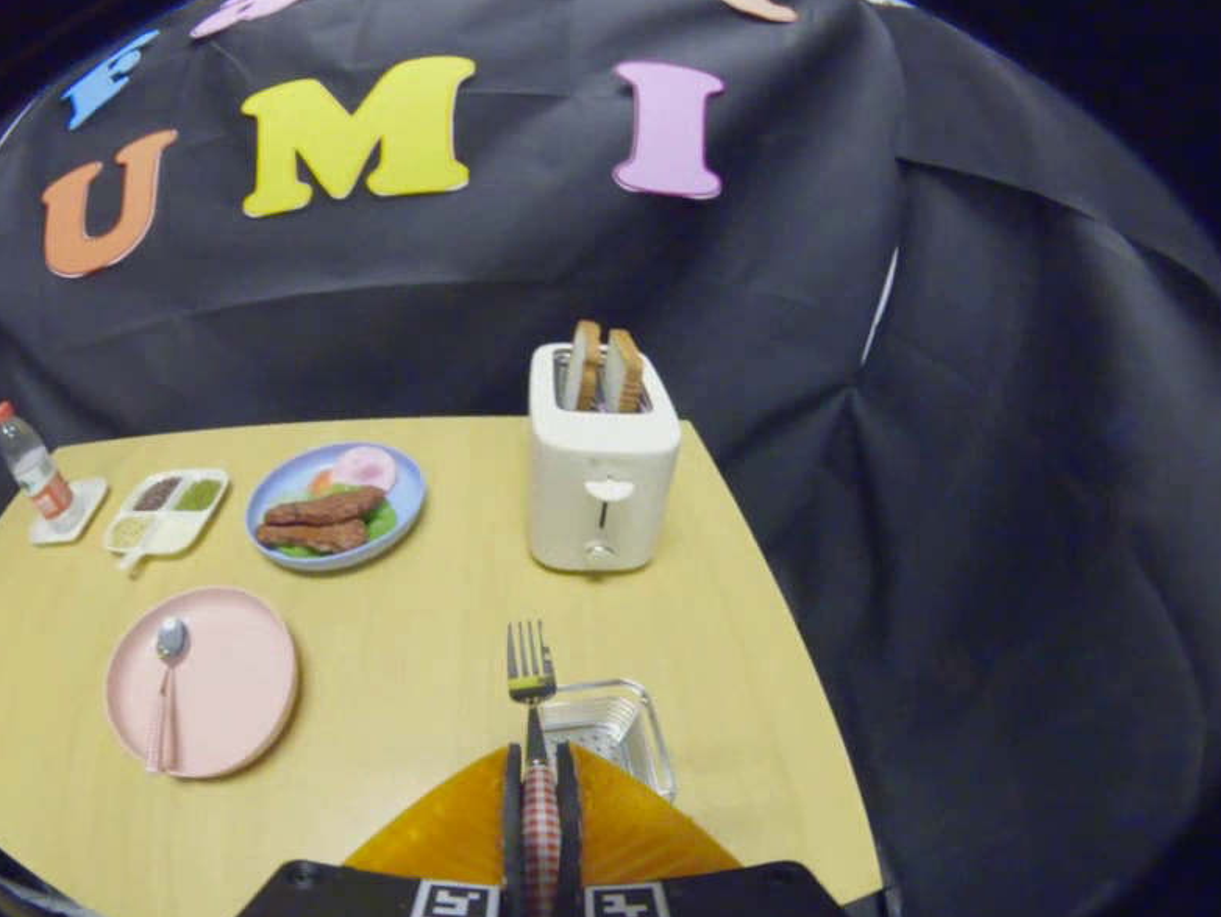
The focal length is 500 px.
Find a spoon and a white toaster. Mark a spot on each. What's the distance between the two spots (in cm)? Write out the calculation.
Spoon: pixel (174, 636), depth ≈ 36.4 cm
White toaster: pixel (603, 453), depth ≈ 38.4 cm
Difference in the image plane ≈ 44.0 cm
Depth difference = 38.4 - 36.4 = 2.0 cm
Straight-line distance = √(difference in the image plane² + depth difference²) = √(44.0² + 2.0²) = 44.0 cm
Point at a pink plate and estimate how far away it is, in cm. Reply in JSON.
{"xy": [236, 667], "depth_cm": 36.2}
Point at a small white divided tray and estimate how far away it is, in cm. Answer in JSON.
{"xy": [180, 524], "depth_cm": 48.2}
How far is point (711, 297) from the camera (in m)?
0.73
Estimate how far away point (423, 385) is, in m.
0.79
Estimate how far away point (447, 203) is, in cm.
57.2
